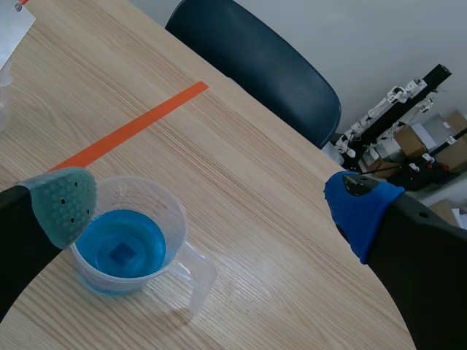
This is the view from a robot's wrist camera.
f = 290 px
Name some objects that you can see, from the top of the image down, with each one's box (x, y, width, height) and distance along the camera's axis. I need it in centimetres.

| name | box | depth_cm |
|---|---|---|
| dark blue chair | [166, 0, 175, 148] | 60.7 |
| clear plastic container | [0, 61, 12, 70] | 25.7 |
| orange tape strip | [50, 82, 158, 89] | 35.6 |
| cardboard box | [394, 127, 32, 33] | 186.9 |
| cardboard box | [361, 152, 39, 26] | 197.8 |
| clear plastic measuring cup | [71, 176, 146, 138] | 27.2 |
| cardboard box | [429, 199, 31, 29] | 172.4 |

